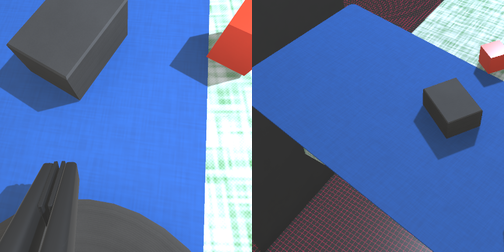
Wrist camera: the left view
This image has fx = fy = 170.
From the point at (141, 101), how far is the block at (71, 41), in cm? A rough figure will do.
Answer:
7 centimeters
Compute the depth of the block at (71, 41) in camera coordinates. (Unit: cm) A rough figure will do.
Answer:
11 centimeters
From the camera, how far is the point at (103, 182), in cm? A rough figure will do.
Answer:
12 centimeters
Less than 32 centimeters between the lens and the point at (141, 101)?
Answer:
yes
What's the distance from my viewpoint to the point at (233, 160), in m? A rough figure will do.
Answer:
0.13 meters
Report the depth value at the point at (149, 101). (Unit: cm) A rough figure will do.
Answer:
14 centimeters
